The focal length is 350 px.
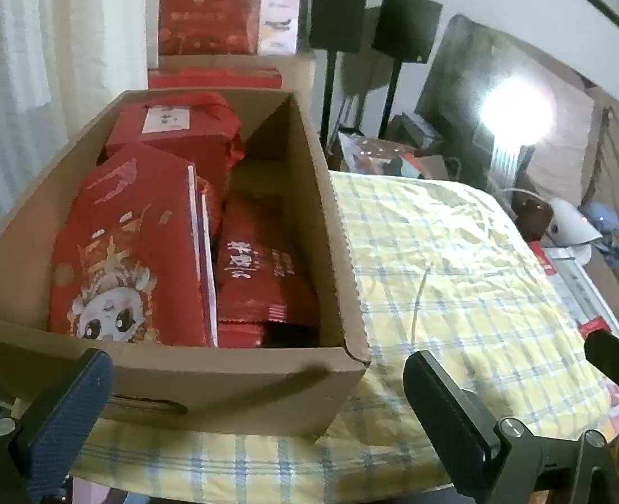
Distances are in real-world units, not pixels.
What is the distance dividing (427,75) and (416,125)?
0.249 meters

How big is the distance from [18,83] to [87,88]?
0.341 ft

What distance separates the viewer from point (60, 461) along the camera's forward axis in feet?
0.183

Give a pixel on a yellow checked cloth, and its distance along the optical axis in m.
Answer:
(441, 279), 0.369 m

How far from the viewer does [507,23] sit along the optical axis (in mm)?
955

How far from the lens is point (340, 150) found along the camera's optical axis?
0.845m

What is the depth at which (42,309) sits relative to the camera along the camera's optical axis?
0.702ft

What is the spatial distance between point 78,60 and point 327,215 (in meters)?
0.393

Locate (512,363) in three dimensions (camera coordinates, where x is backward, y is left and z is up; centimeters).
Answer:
(-29.5, -20.8, -10.9)

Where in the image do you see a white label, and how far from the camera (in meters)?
[176, 127], 0.320 meters

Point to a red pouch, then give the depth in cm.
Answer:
(261, 274), 22.5 cm

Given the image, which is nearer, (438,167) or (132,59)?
(132,59)

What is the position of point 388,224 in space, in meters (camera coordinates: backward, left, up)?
(-0.427, -0.100, 0.034)

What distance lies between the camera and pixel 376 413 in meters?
0.241

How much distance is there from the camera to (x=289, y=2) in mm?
668

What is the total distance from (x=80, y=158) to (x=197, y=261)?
0.663ft

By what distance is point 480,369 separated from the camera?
28.5cm

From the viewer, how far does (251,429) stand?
20.1 centimetres

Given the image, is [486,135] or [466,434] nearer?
[466,434]

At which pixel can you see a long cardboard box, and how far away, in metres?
(204, 386), 0.145 metres

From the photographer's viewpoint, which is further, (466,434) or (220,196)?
(220,196)
